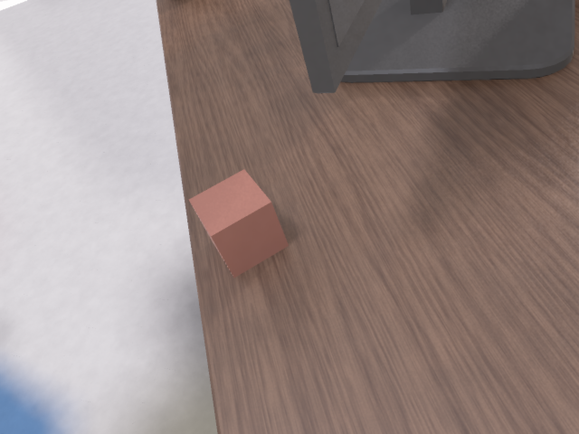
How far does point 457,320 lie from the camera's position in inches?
8.32

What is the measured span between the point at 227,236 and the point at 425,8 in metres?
0.264

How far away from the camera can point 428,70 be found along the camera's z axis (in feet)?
1.092

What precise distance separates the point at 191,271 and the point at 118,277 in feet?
0.848

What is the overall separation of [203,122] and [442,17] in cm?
20.3

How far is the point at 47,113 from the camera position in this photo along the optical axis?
99.93 inches

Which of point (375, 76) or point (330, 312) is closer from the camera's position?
point (330, 312)

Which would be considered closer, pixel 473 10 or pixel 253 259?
pixel 253 259

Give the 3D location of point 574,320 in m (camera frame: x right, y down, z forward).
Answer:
(0.116, 0.042, 0.198)

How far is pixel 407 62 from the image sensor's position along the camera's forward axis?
344 mm

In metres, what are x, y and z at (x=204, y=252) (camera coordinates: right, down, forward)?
(-0.049, 0.021, 0.280)

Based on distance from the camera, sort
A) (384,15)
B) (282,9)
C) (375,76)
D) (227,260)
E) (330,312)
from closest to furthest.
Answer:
1. (330,312)
2. (227,260)
3. (375,76)
4. (384,15)
5. (282,9)

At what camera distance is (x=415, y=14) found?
0.390 metres

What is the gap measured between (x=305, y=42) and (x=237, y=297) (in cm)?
14.3

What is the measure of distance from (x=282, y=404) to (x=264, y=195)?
0.100 m

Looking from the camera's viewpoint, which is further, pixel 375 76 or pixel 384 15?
pixel 384 15

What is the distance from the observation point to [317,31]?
5.72 inches

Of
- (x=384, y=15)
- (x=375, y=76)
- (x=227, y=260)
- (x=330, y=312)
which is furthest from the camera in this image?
(x=384, y=15)

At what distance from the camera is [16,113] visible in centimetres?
263.8

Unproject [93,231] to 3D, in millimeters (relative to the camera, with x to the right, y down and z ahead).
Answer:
(-707, 54, 1752)

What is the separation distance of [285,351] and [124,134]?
7.016 ft

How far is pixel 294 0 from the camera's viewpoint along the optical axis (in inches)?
5.54

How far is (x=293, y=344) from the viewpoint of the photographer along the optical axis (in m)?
0.224
